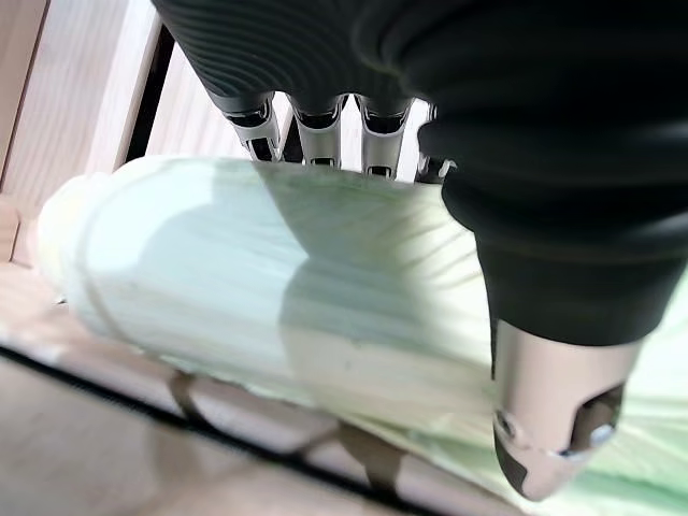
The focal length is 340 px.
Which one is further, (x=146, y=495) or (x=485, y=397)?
(x=485, y=397)

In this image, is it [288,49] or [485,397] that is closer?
[288,49]

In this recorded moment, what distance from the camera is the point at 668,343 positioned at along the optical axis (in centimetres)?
10.1

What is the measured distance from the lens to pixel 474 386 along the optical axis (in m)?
0.099

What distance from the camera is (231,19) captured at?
0.219ft

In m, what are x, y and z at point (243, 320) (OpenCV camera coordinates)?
(-0.034, 0.014, 0.106)

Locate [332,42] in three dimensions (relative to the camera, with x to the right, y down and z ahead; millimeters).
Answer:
(-4, -46, 66)

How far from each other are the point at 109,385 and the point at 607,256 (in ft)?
0.311

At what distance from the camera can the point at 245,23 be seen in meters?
0.067

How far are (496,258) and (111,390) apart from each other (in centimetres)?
8.1

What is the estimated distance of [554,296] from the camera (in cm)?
6.0

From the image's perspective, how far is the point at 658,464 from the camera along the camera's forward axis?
10.0 centimetres

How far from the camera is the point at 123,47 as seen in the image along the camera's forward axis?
185 mm

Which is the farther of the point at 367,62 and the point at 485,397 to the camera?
the point at 485,397

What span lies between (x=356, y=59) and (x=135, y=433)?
3.32 inches

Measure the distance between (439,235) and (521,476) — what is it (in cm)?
6.5

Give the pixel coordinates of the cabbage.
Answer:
(270,300)

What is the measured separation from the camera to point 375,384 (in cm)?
10.3
